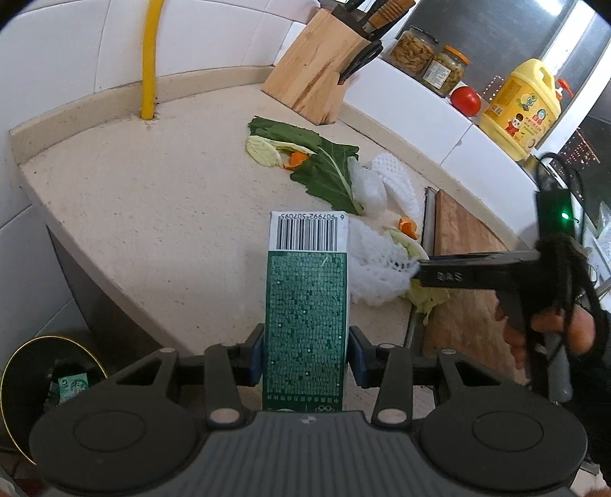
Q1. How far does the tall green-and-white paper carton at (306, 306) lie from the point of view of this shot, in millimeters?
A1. 125 mm

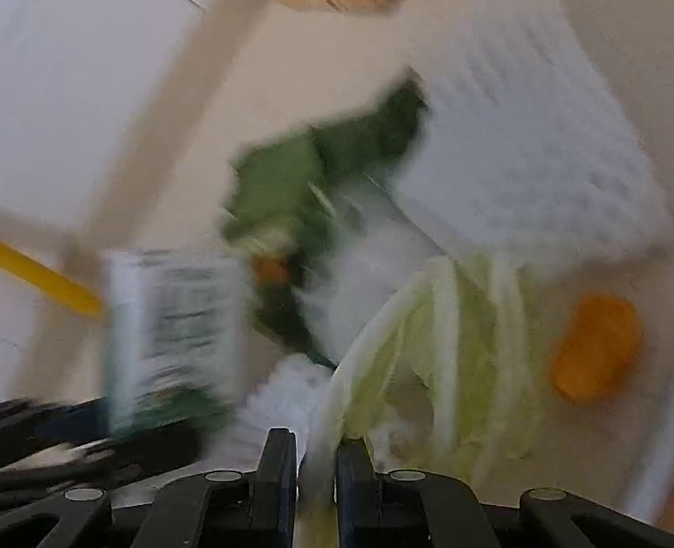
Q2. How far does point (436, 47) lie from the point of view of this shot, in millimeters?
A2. 340 mm

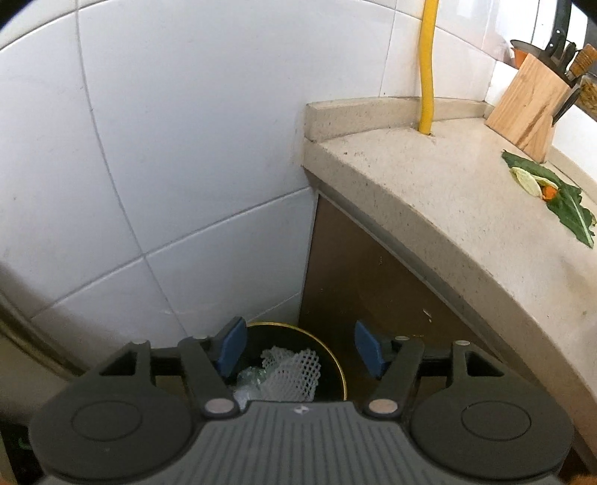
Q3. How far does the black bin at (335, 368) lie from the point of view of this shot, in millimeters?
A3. 399 mm

